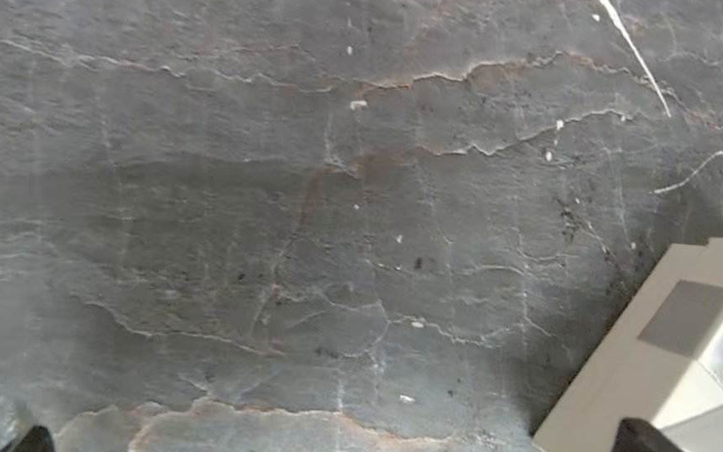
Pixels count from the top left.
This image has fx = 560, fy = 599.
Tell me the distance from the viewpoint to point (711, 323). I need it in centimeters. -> 14.5
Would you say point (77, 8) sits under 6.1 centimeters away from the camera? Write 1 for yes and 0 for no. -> 0
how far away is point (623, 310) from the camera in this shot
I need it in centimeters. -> 17.7
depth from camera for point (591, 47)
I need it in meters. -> 0.174
